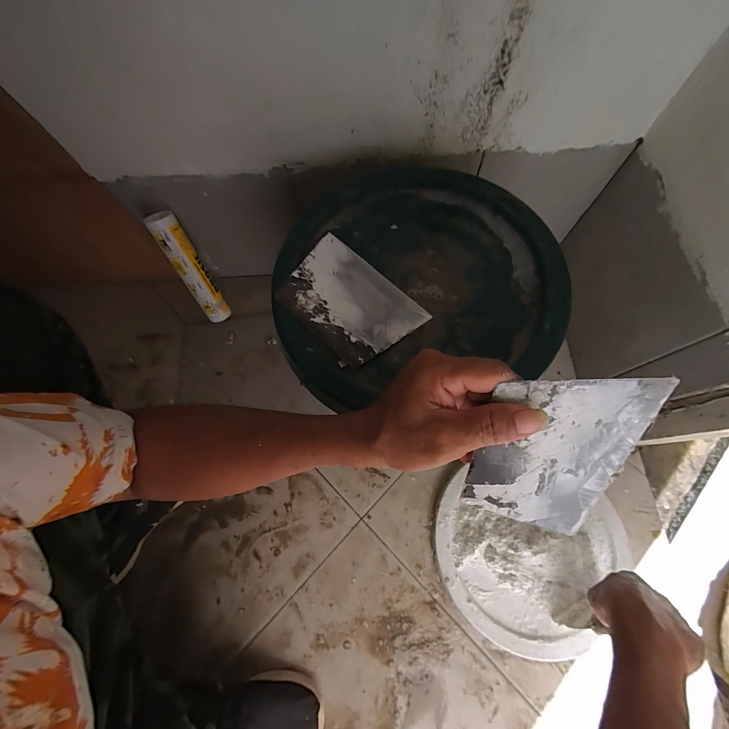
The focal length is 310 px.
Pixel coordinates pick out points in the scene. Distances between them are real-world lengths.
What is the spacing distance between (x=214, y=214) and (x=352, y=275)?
39.0cm

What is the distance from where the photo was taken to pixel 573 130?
44.0cm

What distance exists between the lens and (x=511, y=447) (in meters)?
0.214

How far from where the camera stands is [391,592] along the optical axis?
1.687 ft

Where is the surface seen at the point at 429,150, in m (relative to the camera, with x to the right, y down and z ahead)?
(0.096, -0.316, 0.454)

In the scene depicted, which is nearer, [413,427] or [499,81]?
[413,427]

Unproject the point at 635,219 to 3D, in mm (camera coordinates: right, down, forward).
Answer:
(407, -218, 463)

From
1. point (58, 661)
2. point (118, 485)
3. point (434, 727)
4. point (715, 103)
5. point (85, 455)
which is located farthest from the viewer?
point (434, 727)

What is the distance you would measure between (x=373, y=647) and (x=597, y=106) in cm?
86.1

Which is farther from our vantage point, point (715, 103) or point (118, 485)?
point (715, 103)

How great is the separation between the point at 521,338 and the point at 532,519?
160 mm

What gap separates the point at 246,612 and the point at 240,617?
0.011m

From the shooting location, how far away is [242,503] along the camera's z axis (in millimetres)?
570

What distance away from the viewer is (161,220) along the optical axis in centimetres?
51.7

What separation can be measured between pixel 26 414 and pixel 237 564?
45.4cm

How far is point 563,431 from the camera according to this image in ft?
0.654

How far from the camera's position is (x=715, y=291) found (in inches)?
14.27

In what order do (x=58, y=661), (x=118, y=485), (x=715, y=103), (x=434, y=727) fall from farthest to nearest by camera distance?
(x=434, y=727), (x=715, y=103), (x=118, y=485), (x=58, y=661)

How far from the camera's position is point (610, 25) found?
34.4 centimetres

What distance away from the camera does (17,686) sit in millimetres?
163

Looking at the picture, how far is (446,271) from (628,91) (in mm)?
368

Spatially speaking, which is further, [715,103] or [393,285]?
[715,103]

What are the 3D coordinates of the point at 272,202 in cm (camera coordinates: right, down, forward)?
(-16.2, -28.5, 53.9)
